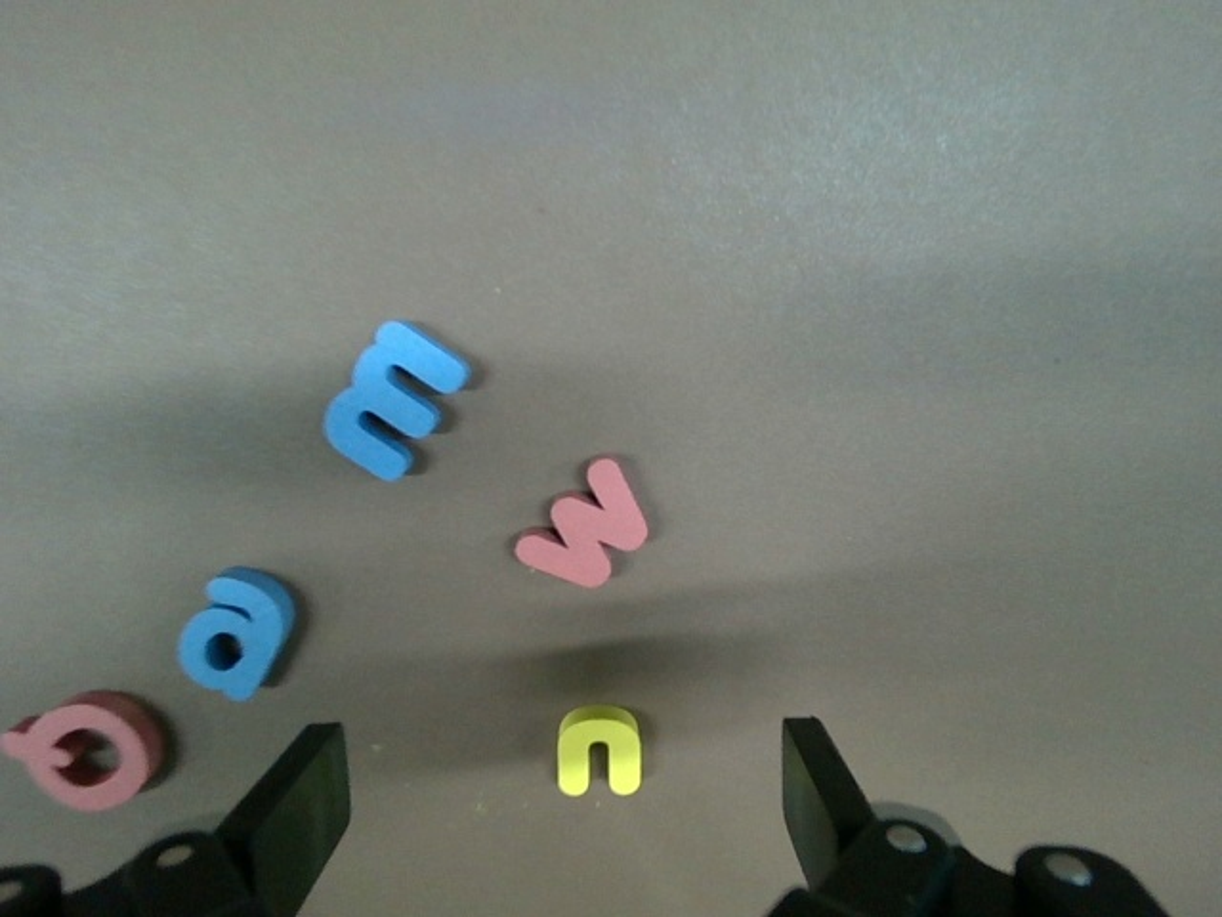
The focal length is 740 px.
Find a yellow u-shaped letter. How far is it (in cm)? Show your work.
Location: (587, 726)
Endpoints: (558, 750), (640, 750)
Apparent span = 640 - 558 = 82 px
Physical span ≈ 2.3 cm
Distance = focal length * physical span / apparent span = 740 * 2.3 / 82 = 20.8 cm
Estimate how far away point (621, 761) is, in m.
0.209
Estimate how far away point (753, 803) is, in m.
0.222
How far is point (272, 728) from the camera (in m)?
0.211
